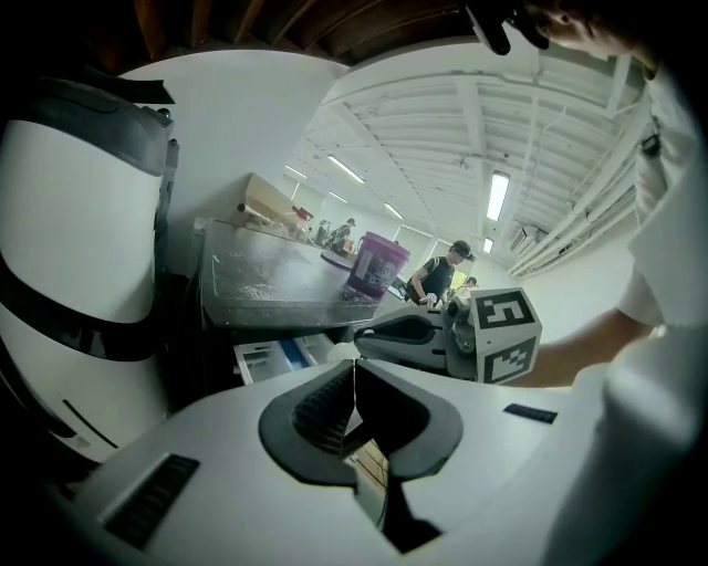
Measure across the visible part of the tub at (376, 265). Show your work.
Real span ≈ 12.6 cm
Edges: (357, 258), (395, 276)
Span in pixels = sqrt((395 - 357)^2 + (276 - 258)^2) = 42 px
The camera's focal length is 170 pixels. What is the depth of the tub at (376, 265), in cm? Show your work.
Depth = focal length * real span / span in pixels = 170 * 12.6 / 42 = 51.0 cm
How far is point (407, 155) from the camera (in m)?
2.39
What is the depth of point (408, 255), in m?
0.50
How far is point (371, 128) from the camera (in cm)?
206.1
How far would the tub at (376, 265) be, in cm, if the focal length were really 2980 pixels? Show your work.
Depth = focal length * real span / span in pixels = 2980 * 12.6 / 42 = 894.0 cm
